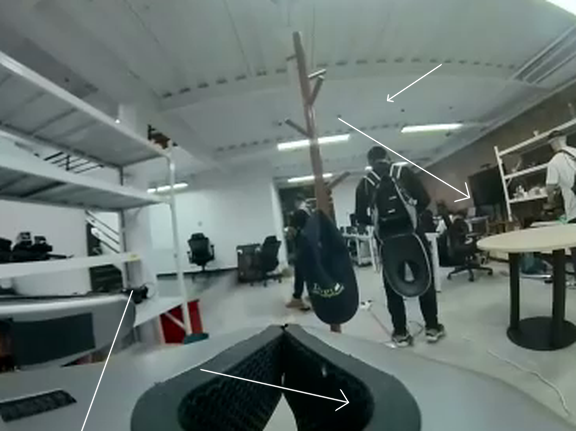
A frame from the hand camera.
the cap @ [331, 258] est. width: 4.6 in
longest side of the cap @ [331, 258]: 11.0 in
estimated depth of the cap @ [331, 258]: 21.6 in
